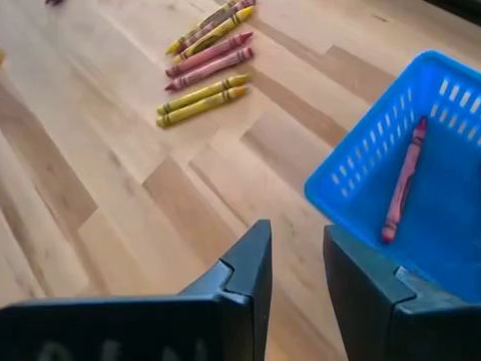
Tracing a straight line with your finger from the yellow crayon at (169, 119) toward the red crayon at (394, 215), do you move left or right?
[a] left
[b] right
b

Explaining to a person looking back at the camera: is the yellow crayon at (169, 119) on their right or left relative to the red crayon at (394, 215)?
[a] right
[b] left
a

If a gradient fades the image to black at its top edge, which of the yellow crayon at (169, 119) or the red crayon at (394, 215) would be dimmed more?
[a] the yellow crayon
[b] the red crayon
a

